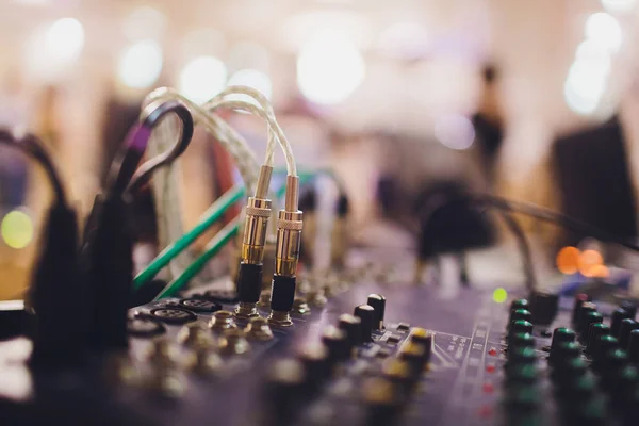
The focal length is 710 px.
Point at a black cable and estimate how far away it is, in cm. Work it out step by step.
Location: (510, 226)
Edges: (442, 202), (531, 258)
Apparent span = sqrt((531 - 442)**2 + (258 - 202)**2) = 105 px
True span ~ 7.8 cm
Distance = focal length * true span / apparent span = 710 * 7.8 / 105 = 52.7 cm
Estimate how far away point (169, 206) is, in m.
0.439
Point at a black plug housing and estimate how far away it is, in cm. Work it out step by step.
Location: (58, 295)
Edges: (53, 367), (60, 203)
Apparent span = sqrt((60 - 53)**2 + (367 - 203)**2) = 164 px
True span ~ 6.4 cm
Distance = focal length * true span / apparent span = 710 * 6.4 / 164 = 27.7 cm
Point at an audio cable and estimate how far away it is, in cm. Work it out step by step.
Location: (117, 227)
Edges: (92, 348), (156, 103)
Apparent span = sqrt((156 - 92)**2 + (348 - 103)**2) = 253 px
True span ~ 10.3 cm
Distance = focal length * true span / apparent span = 710 * 10.3 / 253 = 28.9 cm
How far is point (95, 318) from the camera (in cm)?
28.3
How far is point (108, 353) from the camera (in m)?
0.282
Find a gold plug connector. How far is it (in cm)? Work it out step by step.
Location: (287, 256)
Edges: (279, 325), (294, 176)
Apparent span = sqrt((294 - 279)**2 + (325 - 176)**2) = 150 px
True span ~ 7.3 cm
Distance = focal length * true span / apparent span = 710 * 7.3 / 150 = 34.6 cm
